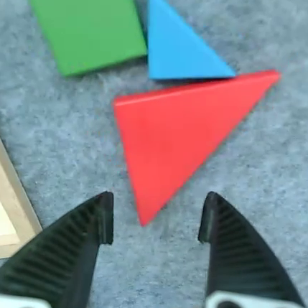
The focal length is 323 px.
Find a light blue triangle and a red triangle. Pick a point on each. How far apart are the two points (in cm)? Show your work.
Light blue triangle: pixel (177, 43), depth ≈ 12.0 cm
Red triangle: pixel (183, 130), depth ≈ 13.7 cm
Offset across the image ≈ 3.2 cm
Depth offset = 13.7 - 12.0 = 1.7 cm
Distance = sqrt(offset across the image^2 + depth offset^2) = sqrt(3.2^2 + 1.7^2) = 3.6 cm
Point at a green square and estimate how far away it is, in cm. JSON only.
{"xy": [88, 19], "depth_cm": 11.6}
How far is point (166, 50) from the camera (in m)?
0.12
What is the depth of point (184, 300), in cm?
20.3
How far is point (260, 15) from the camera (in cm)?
12.4
